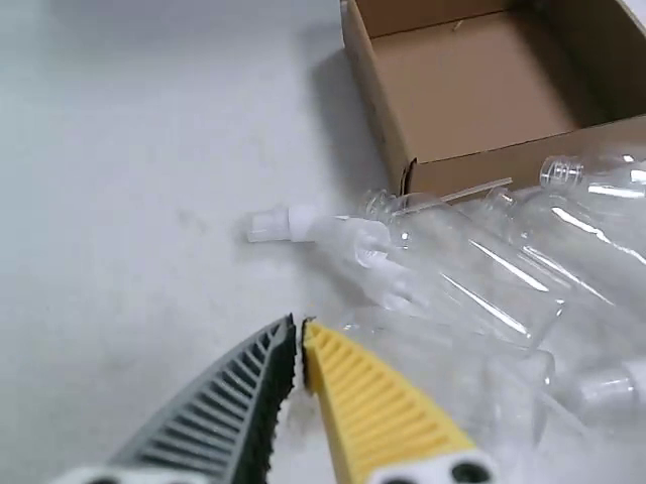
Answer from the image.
Of pixel (x=83, y=224) and pixel (x=493, y=270), the more distant from the viewpoint is pixel (x=83, y=224).
Pixel (x=226, y=188) lies at a distance from pixel (x=622, y=400) of about 0.235m.
The direct distance between pixel (x=83, y=224) and pixel (x=250, y=325) works out to 0.125m.
The distance between the camera and pixel (x=622, y=400) comes out to 0.208m.
From pixel (x=468, y=79) to pixel (x=493, y=270) it is 0.145m.
As far as I can tell, pixel (x=468, y=79) is 0.309m from the camera.
Given pixel (x=250, y=325) and pixel (x=226, y=188), the farther one from the lens is pixel (x=226, y=188).
